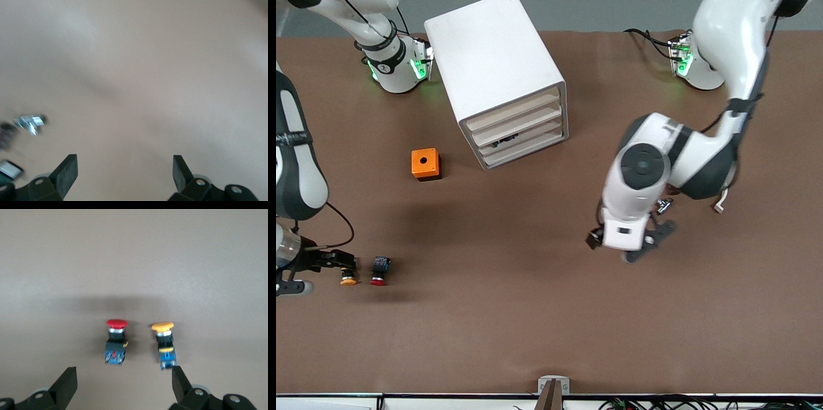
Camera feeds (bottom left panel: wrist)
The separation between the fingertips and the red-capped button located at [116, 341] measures 5.2 in.
